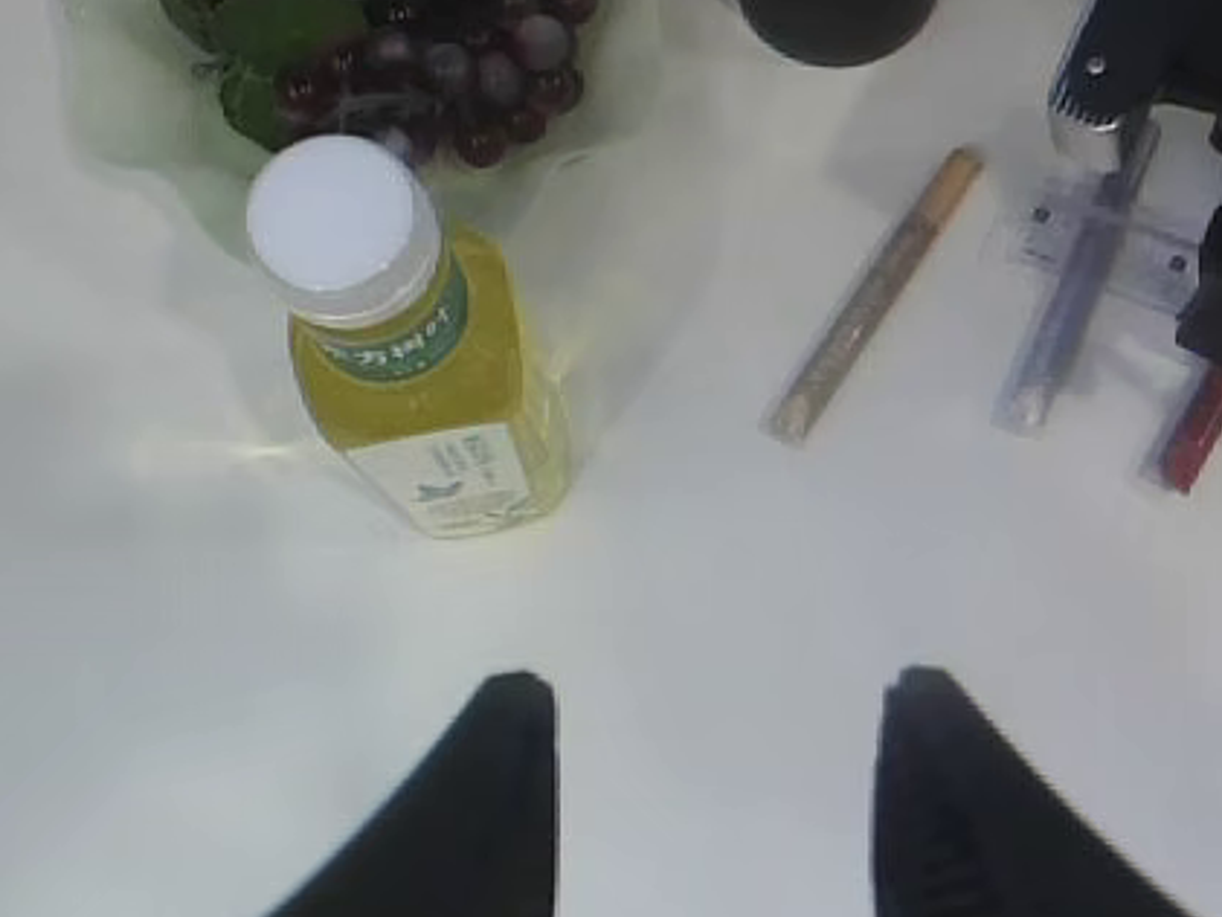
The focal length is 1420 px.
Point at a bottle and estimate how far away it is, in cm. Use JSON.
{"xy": [419, 381], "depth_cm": 36.1}
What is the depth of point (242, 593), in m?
0.492
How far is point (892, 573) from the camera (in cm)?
49.0
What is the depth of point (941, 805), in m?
0.094
